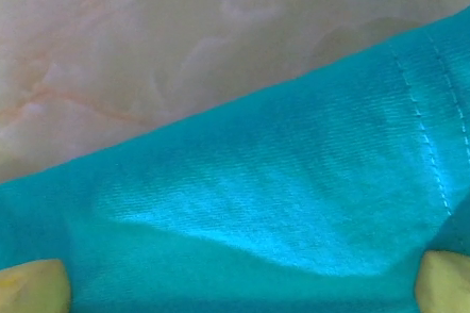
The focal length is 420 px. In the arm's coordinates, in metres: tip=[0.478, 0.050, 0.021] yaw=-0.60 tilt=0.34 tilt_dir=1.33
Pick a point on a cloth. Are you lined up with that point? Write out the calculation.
Cloth: pixel (257, 232)
Going straight down, the gripper lands at: (243, 275)
Error right in the image: about 0.003 m
Error up in the image: about 0.011 m
Image right, in the arm's axes = (cos(yaw), sin(yaw)) = (cos(-0.60), sin(-0.60)) = (0.825, -0.565)
Image up, in the arm's axes = (-sin(yaw), cos(yaw)) = (0.565, 0.825)
Move = error right * image right + error up * image up = 0.003 * (0.825, -0.565) + 0.011 * (0.565, 0.825) = (0.009, 0.007) m
New position = tip + move = (0.478, 0.050) + (0.009, 0.007) = (0.487, 0.057) m
Distance to move = sqrt(0.009^2 + 0.007^2) = 0.011 m
Lined up (within 0.02 m)? 0.011 < 0.02, so yes
